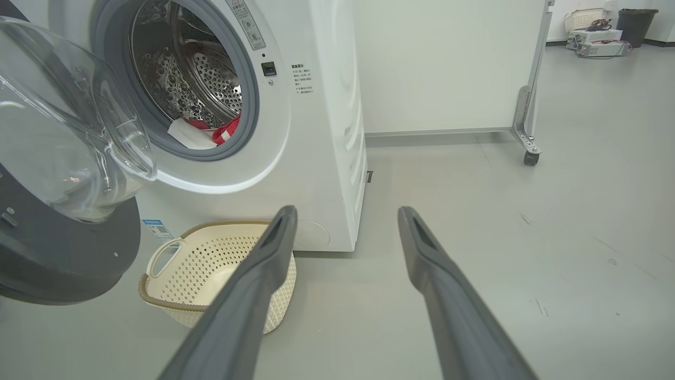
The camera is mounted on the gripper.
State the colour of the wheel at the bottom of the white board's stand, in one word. Black
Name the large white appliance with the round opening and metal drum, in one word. Washer
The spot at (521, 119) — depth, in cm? Its depth is about 90.6 cm.
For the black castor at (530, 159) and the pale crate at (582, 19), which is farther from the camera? The pale crate sits farther back.
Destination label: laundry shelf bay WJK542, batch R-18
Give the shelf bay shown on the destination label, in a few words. Bay WJK542
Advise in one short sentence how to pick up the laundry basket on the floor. Grip it firmly by a handle or the rim and lift it steadily.
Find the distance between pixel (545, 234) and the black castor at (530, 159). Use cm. It comes to 33.6 cm.
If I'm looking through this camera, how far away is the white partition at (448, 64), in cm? It's about 85.3 cm away.
